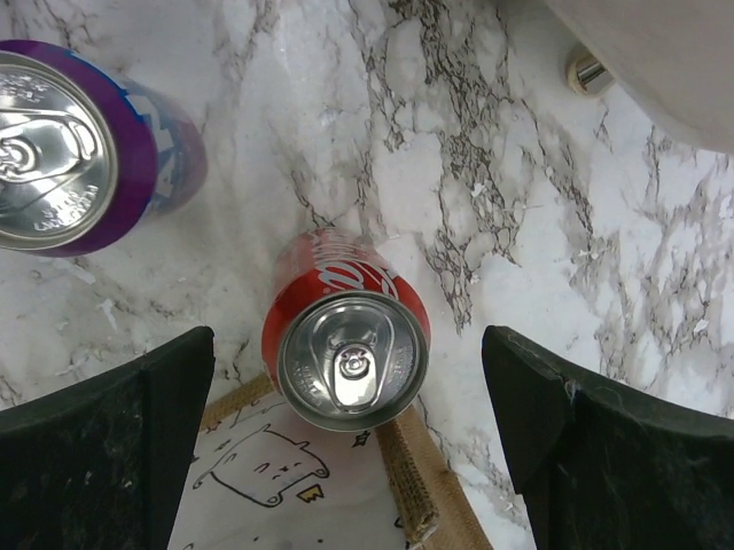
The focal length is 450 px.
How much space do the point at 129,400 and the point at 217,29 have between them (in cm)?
20.2

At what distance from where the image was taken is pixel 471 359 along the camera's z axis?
0.299 m

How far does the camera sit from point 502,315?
0.967 ft

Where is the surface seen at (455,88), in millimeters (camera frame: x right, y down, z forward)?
(49, -106, 253)

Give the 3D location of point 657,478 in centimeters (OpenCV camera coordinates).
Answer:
(4.0, 2.8, 6.2)

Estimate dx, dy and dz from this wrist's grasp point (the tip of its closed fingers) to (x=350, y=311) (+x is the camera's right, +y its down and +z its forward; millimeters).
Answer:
(0, -7, 6)

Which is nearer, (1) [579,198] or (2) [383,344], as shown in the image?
(2) [383,344]

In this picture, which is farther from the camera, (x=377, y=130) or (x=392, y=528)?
(x=377, y=130)

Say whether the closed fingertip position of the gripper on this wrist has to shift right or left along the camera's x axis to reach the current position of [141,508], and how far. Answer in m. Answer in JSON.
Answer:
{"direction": "left", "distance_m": 0.043}

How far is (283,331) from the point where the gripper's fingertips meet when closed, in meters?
0.023

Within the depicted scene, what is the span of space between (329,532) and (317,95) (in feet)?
0.670

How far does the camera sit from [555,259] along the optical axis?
291mm

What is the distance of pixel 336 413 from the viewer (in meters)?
0.162

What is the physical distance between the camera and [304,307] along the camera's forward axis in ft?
0.502

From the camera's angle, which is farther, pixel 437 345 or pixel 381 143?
pixel 437 345

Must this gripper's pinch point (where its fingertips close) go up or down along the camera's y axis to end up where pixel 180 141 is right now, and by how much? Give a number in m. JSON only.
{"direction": "up", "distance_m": 0.073}

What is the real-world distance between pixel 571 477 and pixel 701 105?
150 mm

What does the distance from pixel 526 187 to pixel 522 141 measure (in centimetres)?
2.7

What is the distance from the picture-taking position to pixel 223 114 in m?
0.235

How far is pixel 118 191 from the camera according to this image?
5.29 inches

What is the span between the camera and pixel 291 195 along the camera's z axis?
25.2 centimetres

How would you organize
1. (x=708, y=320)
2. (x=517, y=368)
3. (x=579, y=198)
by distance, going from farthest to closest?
1. (x=708, y=320)
2. (x=579, y=198)
3. (x=517, y=368)

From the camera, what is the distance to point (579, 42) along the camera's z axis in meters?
0.257

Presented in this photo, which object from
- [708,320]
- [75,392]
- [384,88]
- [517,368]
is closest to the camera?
[75,392]

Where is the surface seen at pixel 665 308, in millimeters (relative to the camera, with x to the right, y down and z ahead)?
(210, 22, 316)

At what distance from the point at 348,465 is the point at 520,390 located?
8.5 cm

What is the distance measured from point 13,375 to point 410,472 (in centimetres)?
23.7
